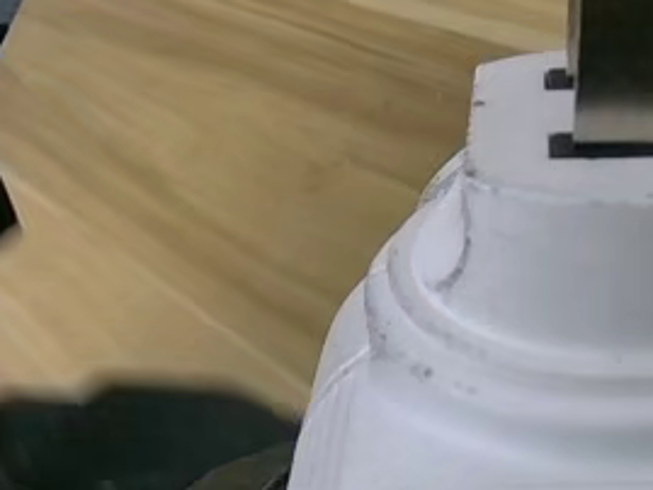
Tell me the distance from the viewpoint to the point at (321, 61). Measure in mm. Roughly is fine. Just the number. 411
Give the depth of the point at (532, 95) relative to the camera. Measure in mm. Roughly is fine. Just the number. 80
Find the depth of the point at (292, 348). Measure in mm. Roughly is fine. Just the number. 356
